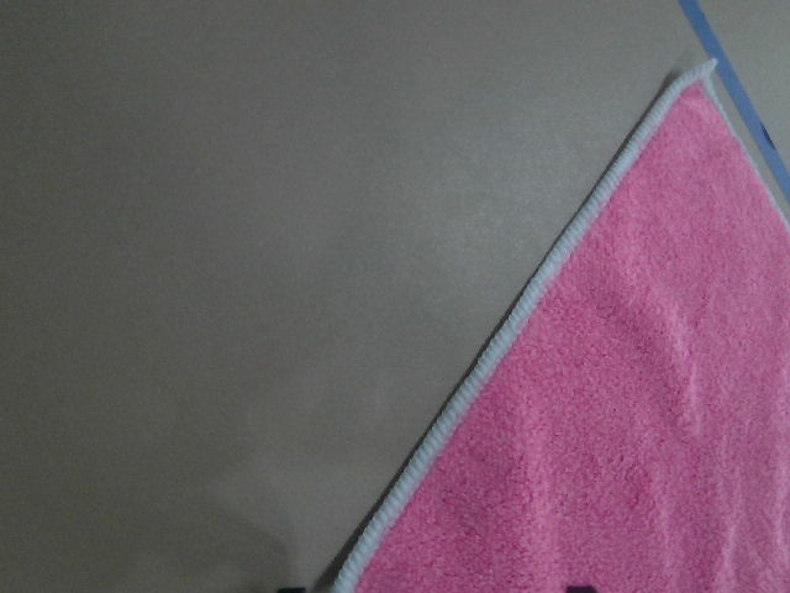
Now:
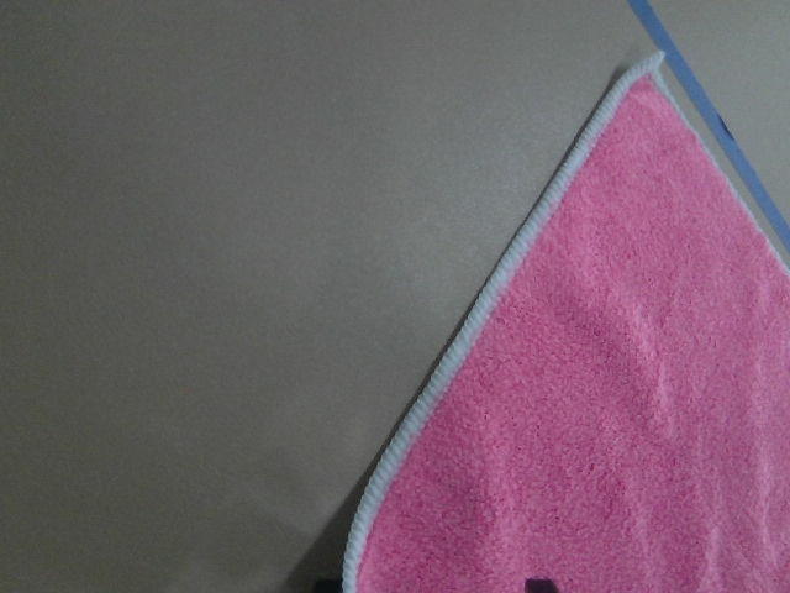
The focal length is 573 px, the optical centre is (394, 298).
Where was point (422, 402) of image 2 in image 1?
[469, 384]
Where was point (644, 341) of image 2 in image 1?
[679, 341]
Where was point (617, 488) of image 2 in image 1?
[644, 480]
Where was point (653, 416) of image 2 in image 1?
[682, 414]
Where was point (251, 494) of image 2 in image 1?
[308, 460]
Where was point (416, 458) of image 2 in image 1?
[461, 437]
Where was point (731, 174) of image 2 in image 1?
[770, 184]
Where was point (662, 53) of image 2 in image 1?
[715, 61]
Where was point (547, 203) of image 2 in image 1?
[596, 201]
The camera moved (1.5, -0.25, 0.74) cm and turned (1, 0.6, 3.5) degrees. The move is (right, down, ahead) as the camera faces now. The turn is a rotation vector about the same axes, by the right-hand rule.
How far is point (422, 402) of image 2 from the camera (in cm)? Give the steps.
Match in image 1: (469, 384)
Lens distortion: small
With the camera's turn undone = (469, 384) rotated by (-1, -0.6, -3.5) degrees = (469, 390)
Parallax in x = 469 - 422 = 47 px
Pixels from centre = 469 - 394 = 75 px
Depth = (focal length * move right - pixels from centre * move ahead) / parallax = (573 * 1.5 - 75 * 0.74) / 47 = (859.5 - 55.5) / 47 = 804 / 47 = 17.1 cm
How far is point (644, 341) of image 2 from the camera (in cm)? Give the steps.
Match in image 1: (679, 341)
Lens distortion: small
With the camera's turn undone = (679, 341) rotated by (-1, -0.6, -3.5) degrees = (674, 334)
Parallax in x = 674 - 644 = 30 px
Pixels from centre = 674 - 394 = 280 px
Depth = (focal length * move right - pixels from centre * move ahead) / parallax = (573 * 1.5 - 280 * 0.74) / 30 = (859.5 - 207.2) / 30 = 652.3 / 30 = 21.7 cm
